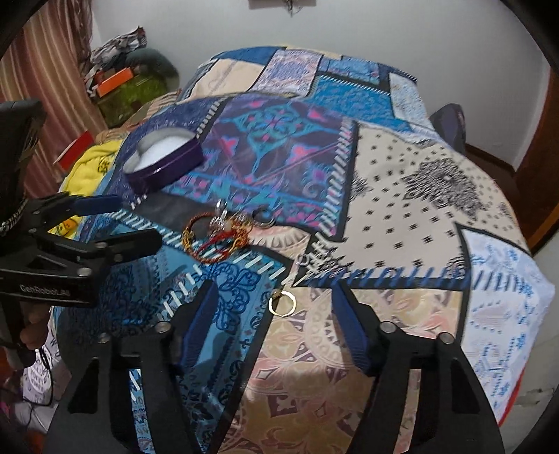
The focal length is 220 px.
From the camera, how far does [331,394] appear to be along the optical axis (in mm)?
99

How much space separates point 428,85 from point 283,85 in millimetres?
1199

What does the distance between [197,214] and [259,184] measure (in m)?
0.07

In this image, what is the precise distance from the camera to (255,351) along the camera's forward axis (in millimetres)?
122

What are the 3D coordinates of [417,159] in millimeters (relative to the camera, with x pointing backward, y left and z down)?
(-207, -175, -87)

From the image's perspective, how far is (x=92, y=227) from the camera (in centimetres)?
20.2

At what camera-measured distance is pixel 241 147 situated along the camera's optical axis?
24.4 centimetres

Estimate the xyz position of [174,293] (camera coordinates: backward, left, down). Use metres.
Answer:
(-0.143, 0.072, 0.046)

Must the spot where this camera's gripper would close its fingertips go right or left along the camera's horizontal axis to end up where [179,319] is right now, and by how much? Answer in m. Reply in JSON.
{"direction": "left", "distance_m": 0.040}

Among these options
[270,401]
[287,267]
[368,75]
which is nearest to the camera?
[270,401]

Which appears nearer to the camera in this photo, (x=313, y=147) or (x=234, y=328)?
(x=234, y=328)

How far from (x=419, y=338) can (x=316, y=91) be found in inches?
23.47

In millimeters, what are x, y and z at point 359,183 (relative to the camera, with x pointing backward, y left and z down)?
(-212, -92, -50)

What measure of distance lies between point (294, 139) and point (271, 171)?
0.164 ft

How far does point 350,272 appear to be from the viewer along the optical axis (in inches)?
5.59

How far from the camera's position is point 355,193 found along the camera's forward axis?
0.678 ft

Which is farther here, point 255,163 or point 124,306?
point 255,163

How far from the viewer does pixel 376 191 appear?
20.2 centimetres

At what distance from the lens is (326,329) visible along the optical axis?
12.9 centimetres

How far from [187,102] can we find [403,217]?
37.4 cm

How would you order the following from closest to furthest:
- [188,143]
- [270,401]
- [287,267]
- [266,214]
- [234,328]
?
[270,401]
[234,328]
[287,267]
[266,214]
[188,143]

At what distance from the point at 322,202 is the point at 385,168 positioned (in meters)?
0.09

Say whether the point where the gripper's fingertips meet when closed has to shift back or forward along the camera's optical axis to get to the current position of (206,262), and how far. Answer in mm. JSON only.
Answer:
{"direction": "forward", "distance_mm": 35}

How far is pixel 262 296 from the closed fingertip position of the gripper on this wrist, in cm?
2.8

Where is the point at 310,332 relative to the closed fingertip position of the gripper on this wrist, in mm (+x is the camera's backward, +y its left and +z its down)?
(-1, -24, 31)

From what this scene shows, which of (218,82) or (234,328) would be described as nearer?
(234,328)

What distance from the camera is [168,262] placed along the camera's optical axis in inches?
6.55
